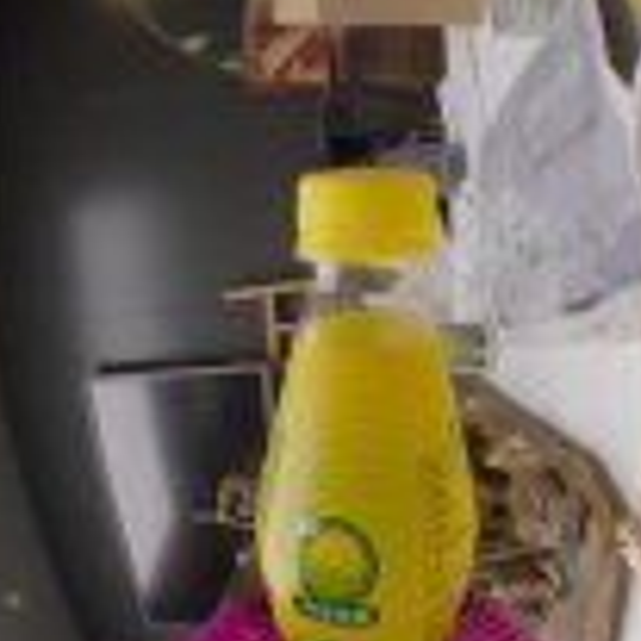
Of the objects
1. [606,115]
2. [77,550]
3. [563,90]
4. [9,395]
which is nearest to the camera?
[606,115]

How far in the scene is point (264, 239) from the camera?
7.799 ft

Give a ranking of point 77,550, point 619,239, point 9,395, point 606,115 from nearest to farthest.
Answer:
1. point 606,115
2. point 619,239
3. point 9,395
4. point 77,550

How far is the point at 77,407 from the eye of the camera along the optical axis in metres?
2.541

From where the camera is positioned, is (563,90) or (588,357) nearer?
(563,90)

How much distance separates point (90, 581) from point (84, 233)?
1.996m

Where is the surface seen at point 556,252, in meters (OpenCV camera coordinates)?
(0.214, -0.066, 0.463)

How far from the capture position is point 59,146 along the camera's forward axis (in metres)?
2.285

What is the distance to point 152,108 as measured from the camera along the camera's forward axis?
2.258 metres

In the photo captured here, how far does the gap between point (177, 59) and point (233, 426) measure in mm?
1714

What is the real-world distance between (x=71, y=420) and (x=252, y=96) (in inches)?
70.39

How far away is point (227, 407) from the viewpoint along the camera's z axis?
2.448 m

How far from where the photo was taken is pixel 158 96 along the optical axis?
224.7cm

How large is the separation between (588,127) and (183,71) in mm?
2250

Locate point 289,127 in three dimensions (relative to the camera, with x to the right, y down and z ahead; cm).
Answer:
(-14.6, -84.5, 227.7)

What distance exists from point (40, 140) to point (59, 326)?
921mm

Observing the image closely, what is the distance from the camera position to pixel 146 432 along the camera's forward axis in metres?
2.473

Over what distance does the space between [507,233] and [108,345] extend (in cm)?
225.6

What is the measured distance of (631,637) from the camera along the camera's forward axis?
32.1cm

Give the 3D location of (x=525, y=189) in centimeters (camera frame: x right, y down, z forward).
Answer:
(20.6, -13.8, 51.9)

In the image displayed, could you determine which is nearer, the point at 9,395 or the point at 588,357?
the point at 588,357

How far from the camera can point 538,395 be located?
0.554 metres

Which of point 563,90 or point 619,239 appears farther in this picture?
point 563,90
